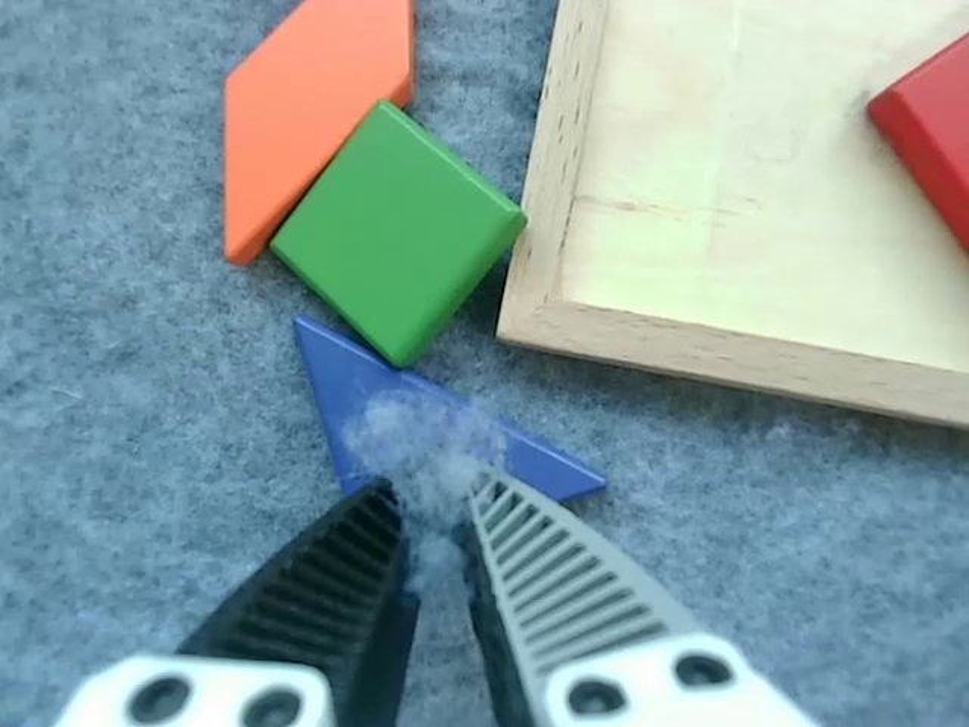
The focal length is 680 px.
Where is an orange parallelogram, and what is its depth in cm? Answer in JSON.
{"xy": [309, 112], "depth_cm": 12.7}
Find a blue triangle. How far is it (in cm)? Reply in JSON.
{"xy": [339, 373], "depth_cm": 12.4}
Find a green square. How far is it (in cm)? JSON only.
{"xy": [395, 227], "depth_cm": 12.0}
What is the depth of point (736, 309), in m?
0.128
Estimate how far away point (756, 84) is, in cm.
13.2
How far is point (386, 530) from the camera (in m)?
0.107
